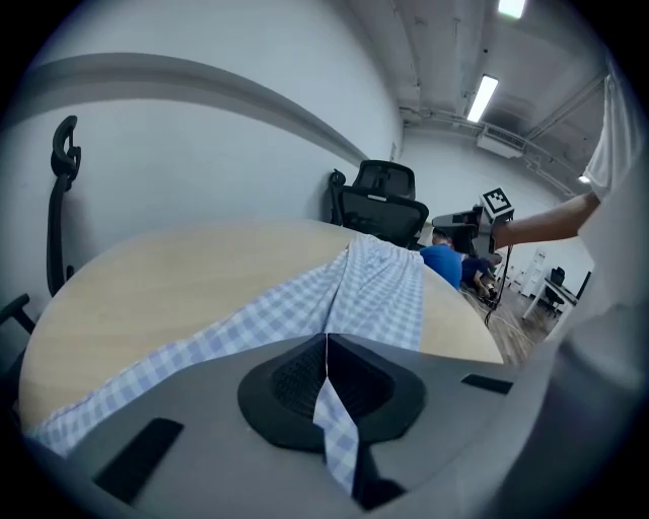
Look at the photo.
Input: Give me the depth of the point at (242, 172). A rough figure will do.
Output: Roughly 85 cm.
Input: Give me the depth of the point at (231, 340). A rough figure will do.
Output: Roughly 14 cm.
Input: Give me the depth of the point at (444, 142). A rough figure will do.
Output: Roughly 258 cm.
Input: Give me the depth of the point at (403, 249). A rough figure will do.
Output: Roughly 51 cm.
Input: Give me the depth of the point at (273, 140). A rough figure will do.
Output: Roughly 92 cm.
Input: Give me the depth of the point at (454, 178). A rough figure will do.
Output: Roughly 269 cm.
